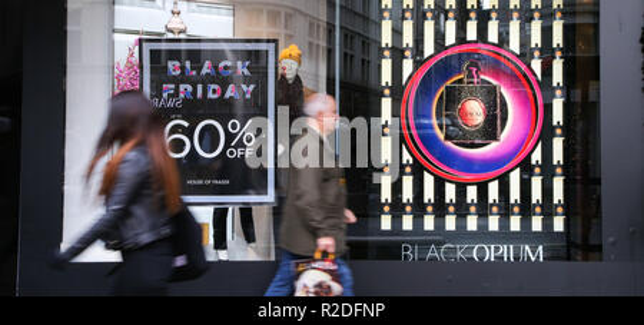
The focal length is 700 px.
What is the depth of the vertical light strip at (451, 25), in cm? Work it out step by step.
Edge pixels: (450, 0), (450, 45)
Real size ≈ 39.5 cm
Size in pixels = 45 - 0 = 45 px
Depth = focal length × real size / size in pixels = 700 × 39.5 / 45 = 614.4 cm
